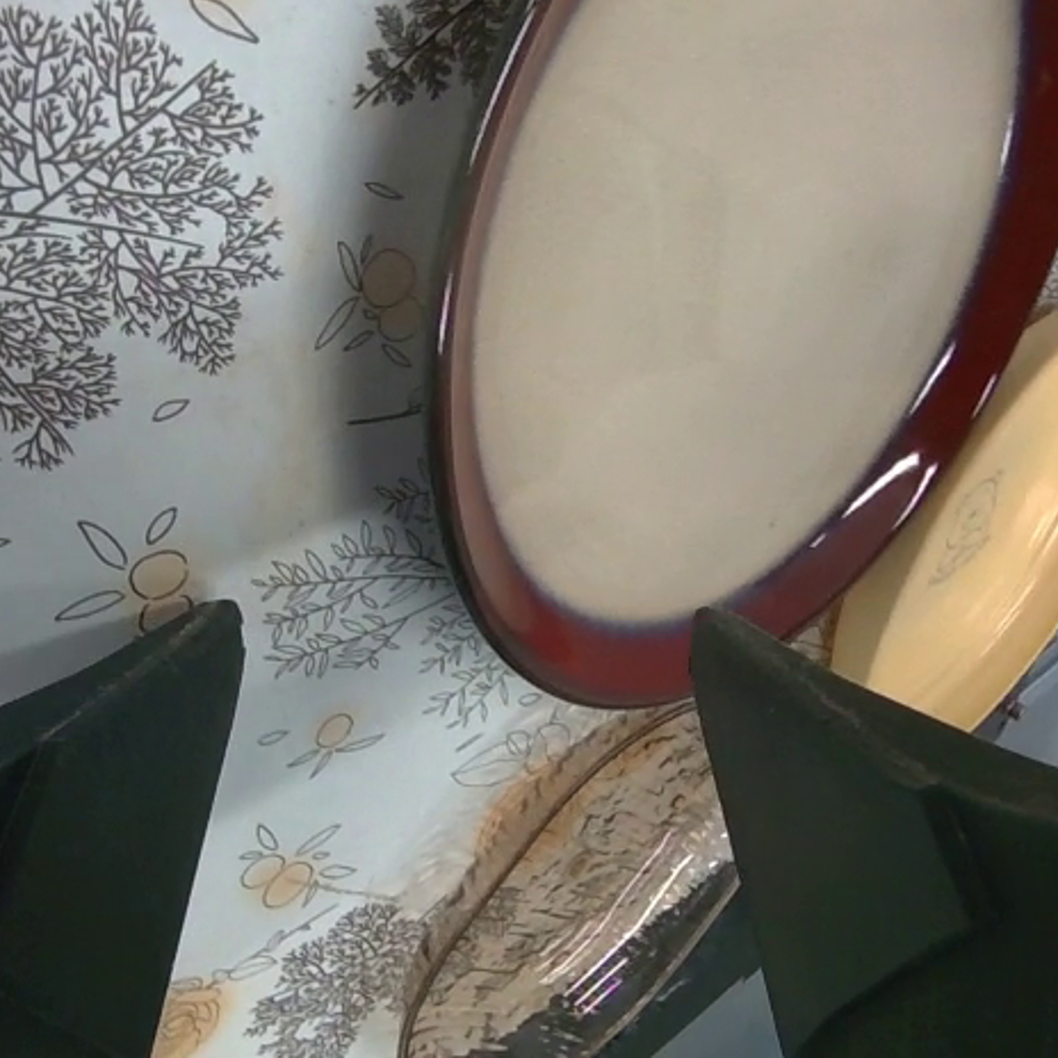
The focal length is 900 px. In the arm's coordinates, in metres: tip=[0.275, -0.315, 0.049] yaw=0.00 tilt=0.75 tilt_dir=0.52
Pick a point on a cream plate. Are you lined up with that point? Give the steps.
Cream plate: pixel (979, 580)
Going straight down, the gripper lands at: (366, 552)
Offset right in the image ~ 0.291 m
Offset up in the image ~ -0.122 m
Image right, in the arm's axes = (cos(yaw), sin(yaw)) = (cos(0.00), sin(0.00)) = (1.000, 0.000)
Image up, in the arm's axes = (-sin(yaw), cos(yaw)) = (0.000, 1.000)
Move = offset right * image right + offset up * image up = 0.291 * (1.000, 0.000) + (-0.122) * (0.000, 1.000) = (0.291, -0.122) m
Goal = tip + move = (0.275, -0.315) + (0.291, -0.122) = (0.566, -0.437) m
Distance to move = sqrt(0.291**2 + (-0.122)**2) = 0.316 m
Lined up (within 0.02 m)? 0.316 >= 0.02, so no
